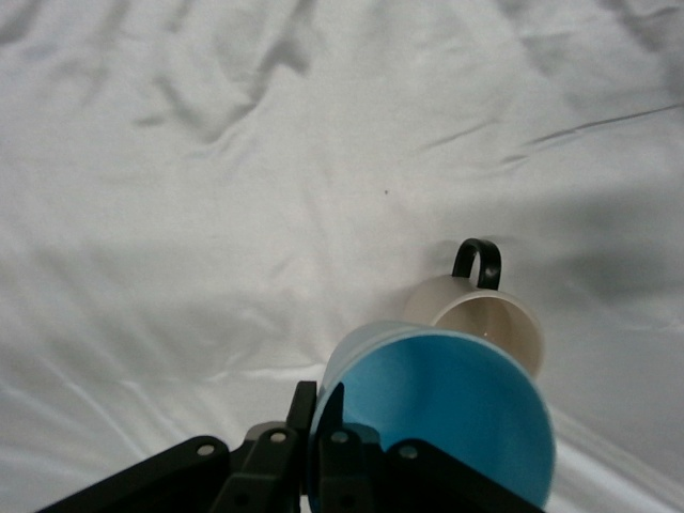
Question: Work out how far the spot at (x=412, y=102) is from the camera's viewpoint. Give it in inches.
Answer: Close to 13.7 in.

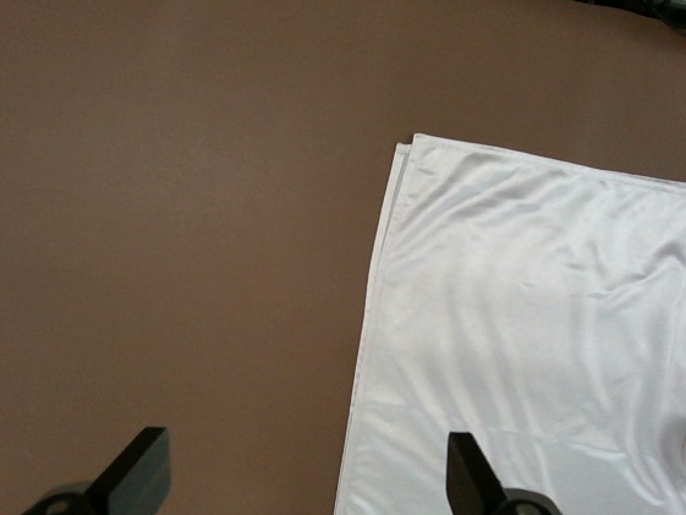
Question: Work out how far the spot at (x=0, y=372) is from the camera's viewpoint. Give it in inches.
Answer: Close to 23.3 in.

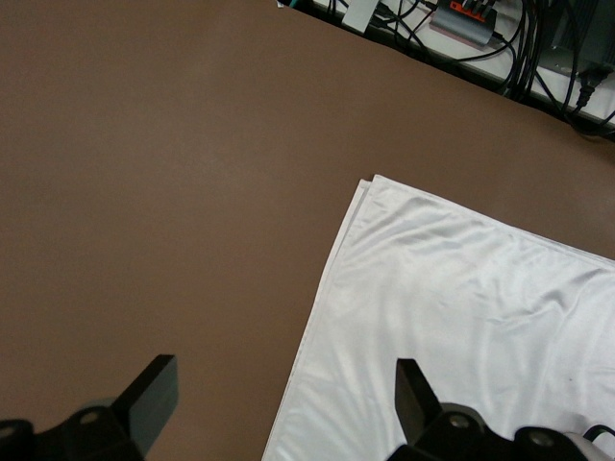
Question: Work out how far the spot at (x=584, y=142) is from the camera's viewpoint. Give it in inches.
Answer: Close to 23.4 in.

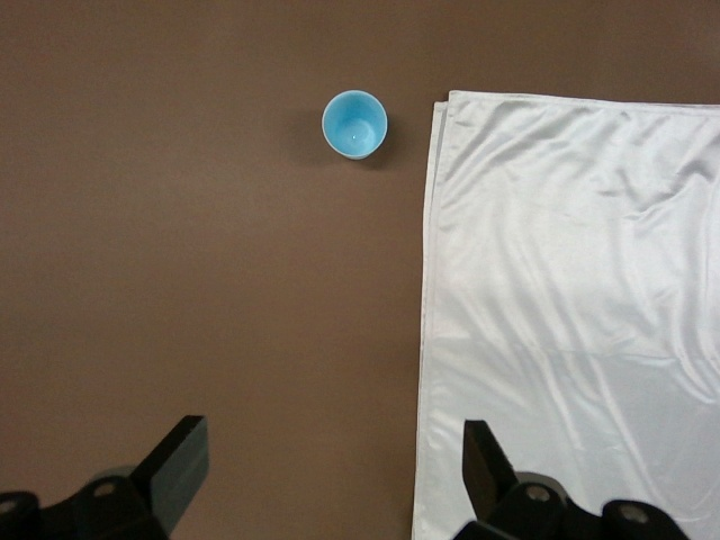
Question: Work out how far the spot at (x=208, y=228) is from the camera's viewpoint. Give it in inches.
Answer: Close to 23.9 in.

